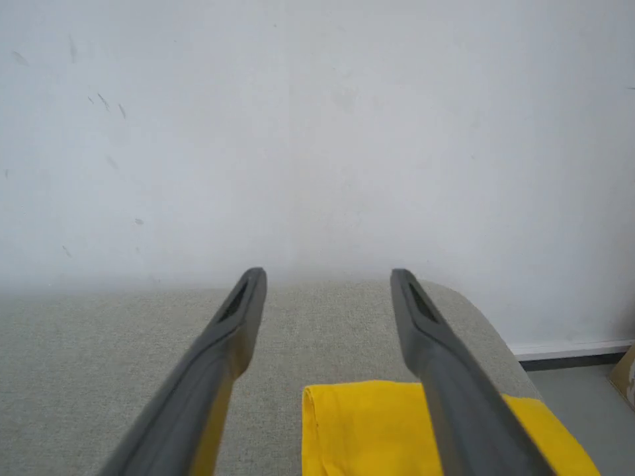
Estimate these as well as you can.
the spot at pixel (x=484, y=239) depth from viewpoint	52.2 cm
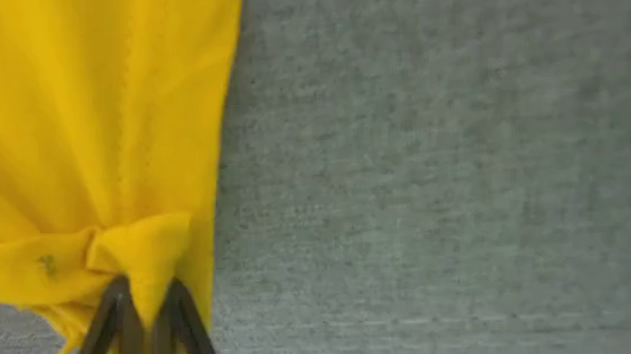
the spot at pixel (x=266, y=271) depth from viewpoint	10.9 cm
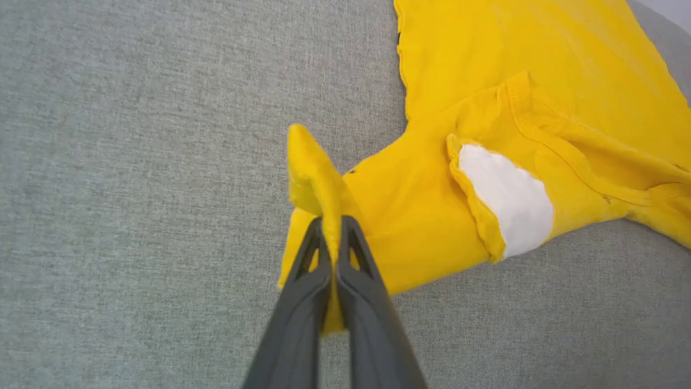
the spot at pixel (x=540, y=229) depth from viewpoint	17.5 cm
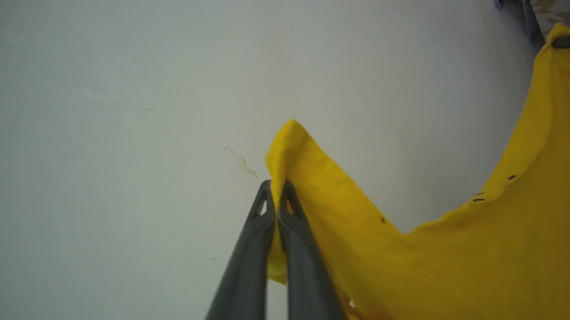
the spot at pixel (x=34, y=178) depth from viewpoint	29.8 cm
